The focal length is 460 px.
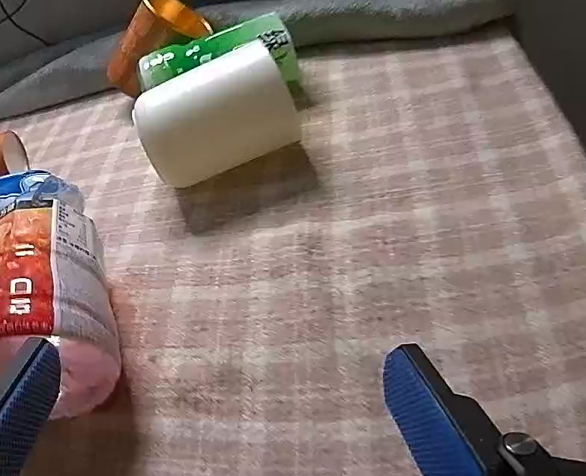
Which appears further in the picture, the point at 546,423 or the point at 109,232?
the point at 109,232

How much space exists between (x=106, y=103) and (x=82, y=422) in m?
0.33

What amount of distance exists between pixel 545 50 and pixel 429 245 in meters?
0.35

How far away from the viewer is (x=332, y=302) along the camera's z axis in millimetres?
234

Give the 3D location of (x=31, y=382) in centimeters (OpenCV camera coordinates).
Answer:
(-6.0, 3.5, 9.2)

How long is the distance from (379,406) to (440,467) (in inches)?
4.45

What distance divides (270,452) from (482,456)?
137 millimetres

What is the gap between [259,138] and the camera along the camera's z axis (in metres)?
0.28

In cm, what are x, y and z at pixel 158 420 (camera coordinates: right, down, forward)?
(-6.4, 9.2, 21.1)

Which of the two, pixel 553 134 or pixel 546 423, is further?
pixel 553 134

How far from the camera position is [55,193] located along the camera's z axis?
0.27m

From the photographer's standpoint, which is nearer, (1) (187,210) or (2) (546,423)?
(2) (546,423)

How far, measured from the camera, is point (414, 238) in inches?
9.77

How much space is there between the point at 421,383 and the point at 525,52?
0.47 m

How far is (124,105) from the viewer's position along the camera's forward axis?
0.41m

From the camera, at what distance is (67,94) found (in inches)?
17.31

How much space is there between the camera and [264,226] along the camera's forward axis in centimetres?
28.0

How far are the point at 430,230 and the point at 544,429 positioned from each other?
12.4cm

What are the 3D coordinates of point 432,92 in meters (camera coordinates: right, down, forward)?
(0.107, -0.106, 0.324)

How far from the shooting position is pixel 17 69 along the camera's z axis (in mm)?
450

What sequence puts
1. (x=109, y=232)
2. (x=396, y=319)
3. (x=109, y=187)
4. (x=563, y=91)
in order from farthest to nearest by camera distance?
(x=563, y=91) → (x=109, y=187) → (x=109, y=232) → (x=396, y=319)

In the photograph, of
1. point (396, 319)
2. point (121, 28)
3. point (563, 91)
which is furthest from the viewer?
point (563, 91)

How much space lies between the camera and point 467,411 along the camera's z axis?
0.291 ft
